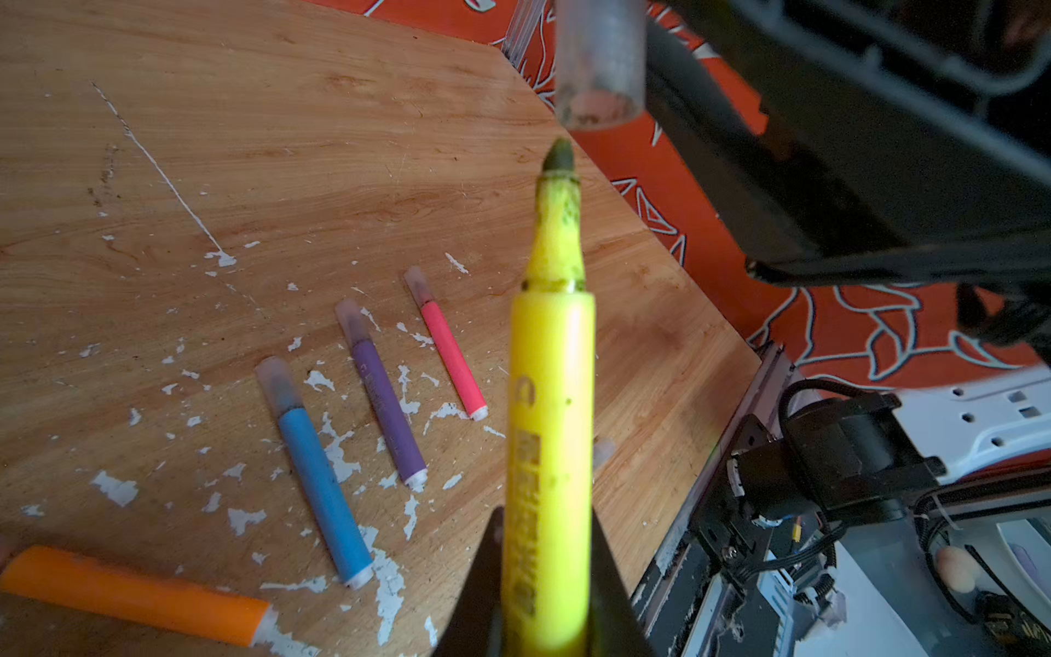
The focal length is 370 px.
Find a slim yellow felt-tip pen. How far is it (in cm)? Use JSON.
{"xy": [545, 580], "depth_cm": 5.6}
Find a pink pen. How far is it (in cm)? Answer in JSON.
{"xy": [439, 329], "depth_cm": 29.6}
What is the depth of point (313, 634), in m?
0.182
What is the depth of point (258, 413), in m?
0.218
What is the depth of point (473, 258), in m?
0.375
